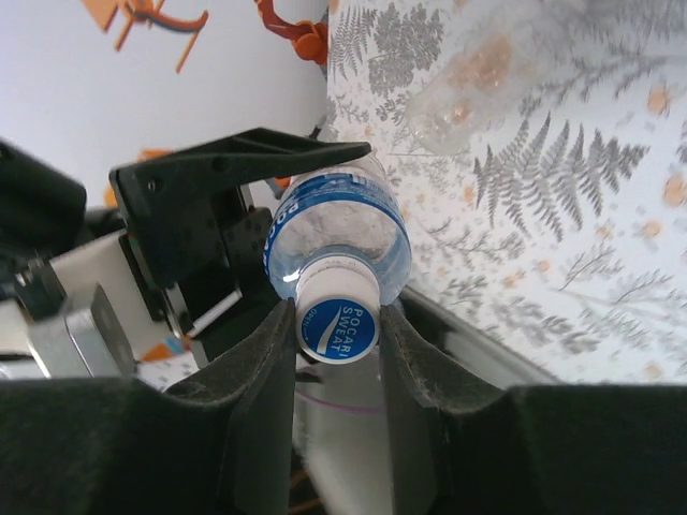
Q: What depth does the camera see pixel (136, 31) at?
(A) 385 millimetres
(B) 244 millimetres
(C) 608 millimetres
(D) 155 millimetres
A: C
Q: What depth does the camera see pixel (443, 50) at?
(A) 106 millimetres
(B) 53 millimetres
(C) 214 millimetres
(D) 431 millimetres
A: D
Q: What depth does the camera see pixel (632, 214) at?
(A) 282 millimetres
(B) 136 millimetres
(C) 65 millimetres
(D) 588 millimetres
A: A
Q: What depth does the camera see pixel (317, 265) at?
(A) 325 millimetres
(B) 149 millimetres
(C) 709 millimetres
A: B
Q: What depth does the camera see pixel (348, 495) at?
(A) 1470 millimetres
(B) 2703 millimetres
(C) 800 millimetres
A: C
